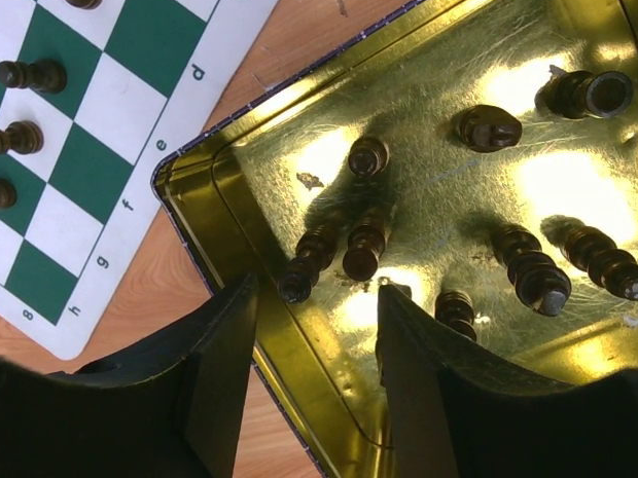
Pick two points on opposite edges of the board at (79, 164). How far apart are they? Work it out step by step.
Physical size ≈ 17.9 cm
Opposite edges: (79, 9), (79, 353)
Apparent size = 353 - 9 = 344 px
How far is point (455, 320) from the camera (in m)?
0.176
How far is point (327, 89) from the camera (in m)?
0.180
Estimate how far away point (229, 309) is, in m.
0.110
